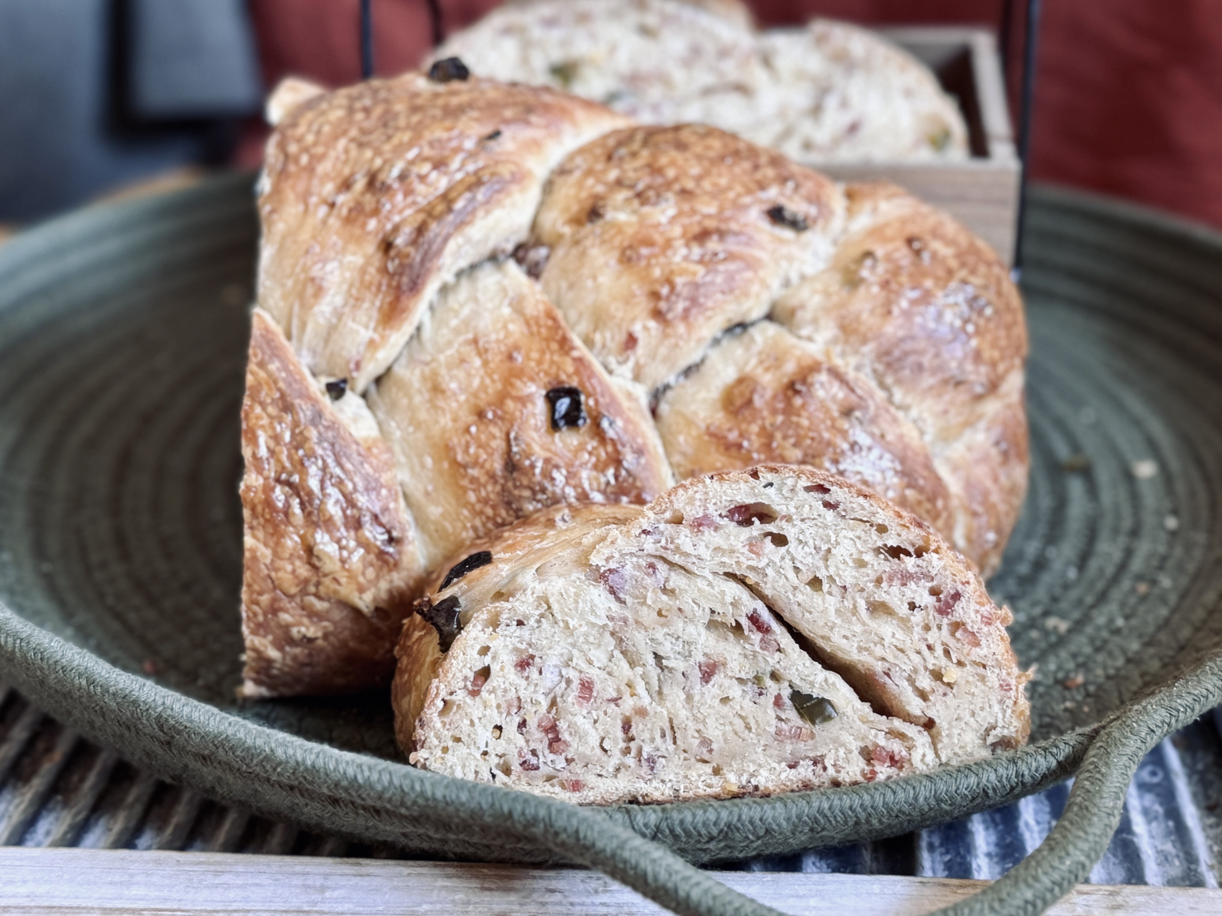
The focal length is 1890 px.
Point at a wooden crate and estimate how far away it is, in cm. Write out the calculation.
Pixel: (985, 133)
Edges: (946, 28), (1007, 263)
Size in the image = √((1007 - 946)² + (263 - 28)²) = 243 px
Actual size ≈ 6.5 cm
Depth = focal length × actual size / size in the image = 1890 × 6.5 / 243 = 50.6 cm
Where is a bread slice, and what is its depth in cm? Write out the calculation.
Pixel: (708, 646)
Edges: (400, 666), (1006, 636)
Size in the image = √((1006 - 400)² + (666 - 636)²) = 607 px
Actual size ≈ 11.8 cm
Depth = focal length × actual size / size in the image = 1890 × 11.8 / 607 = 36.7 cm
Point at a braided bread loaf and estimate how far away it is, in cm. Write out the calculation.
Pixel: (578, 342)
Edges: (248, 373), (1018, 305)
Size in the image = √((1018 - 248)² + (373 - 305)²) = 773 px
Actual size ≈ 16.9 cm
Depth = focal length × actual size / size in the image = 1890 × 16.9 / 773 = 41.3 cm
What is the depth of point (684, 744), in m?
0.370
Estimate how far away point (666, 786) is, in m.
0.369
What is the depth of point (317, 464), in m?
0.399
